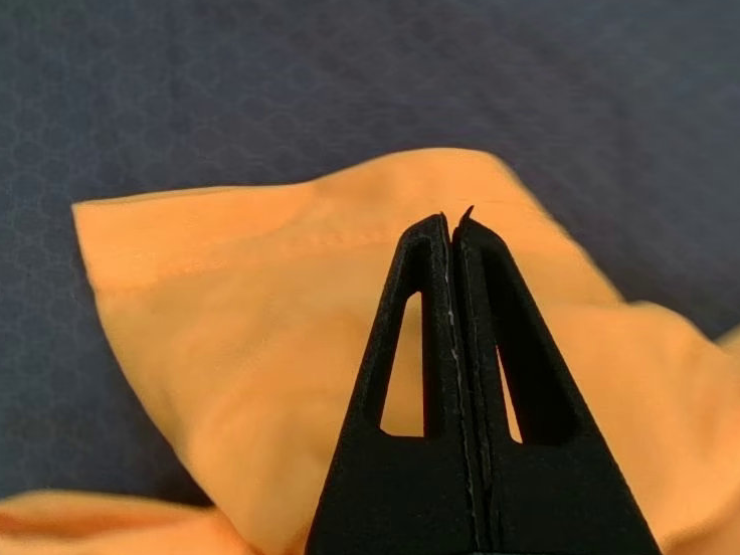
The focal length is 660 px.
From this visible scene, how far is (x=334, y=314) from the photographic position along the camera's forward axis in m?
0.146

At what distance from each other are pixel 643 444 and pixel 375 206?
0.078 m

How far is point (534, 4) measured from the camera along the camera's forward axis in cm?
16.7

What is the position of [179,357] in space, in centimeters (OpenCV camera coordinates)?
(-4.2, 1.8, 14.6)

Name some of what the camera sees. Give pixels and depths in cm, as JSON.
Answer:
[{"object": "sleeve", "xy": [230, 312], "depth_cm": 14.8}]

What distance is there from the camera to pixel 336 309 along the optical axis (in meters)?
0.146

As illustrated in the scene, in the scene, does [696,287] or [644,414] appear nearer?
[644,414]

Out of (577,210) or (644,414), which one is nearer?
(644,414)

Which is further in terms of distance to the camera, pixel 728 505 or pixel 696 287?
pixel 696 287

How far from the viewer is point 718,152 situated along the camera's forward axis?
0.565ft

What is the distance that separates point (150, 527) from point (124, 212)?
72 mm

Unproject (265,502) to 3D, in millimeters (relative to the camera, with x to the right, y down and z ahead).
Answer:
(-21, 45, 133)

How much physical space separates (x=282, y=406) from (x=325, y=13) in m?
0.098

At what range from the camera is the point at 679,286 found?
173mm

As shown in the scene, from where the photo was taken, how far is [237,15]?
0.533 feet

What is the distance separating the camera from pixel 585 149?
0.557 feet

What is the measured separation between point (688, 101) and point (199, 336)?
0.140m

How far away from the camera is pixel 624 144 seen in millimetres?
170
